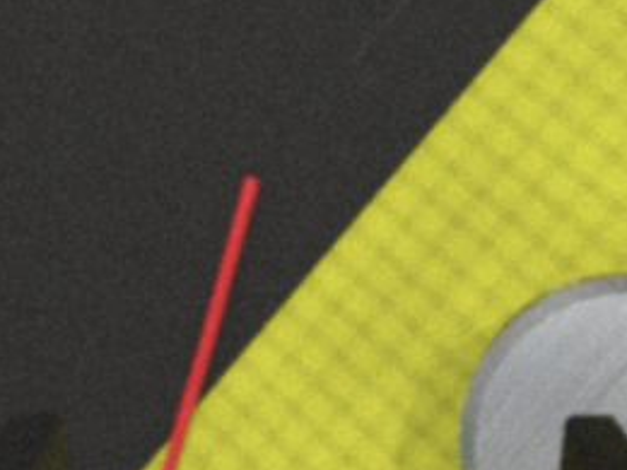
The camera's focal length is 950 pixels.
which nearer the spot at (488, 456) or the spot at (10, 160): the spot at (488, 456)
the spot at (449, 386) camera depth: 26.7 cm
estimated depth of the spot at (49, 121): 29.6 cm
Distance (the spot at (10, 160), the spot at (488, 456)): 17.2 cm
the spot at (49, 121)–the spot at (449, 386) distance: 14.6 cm
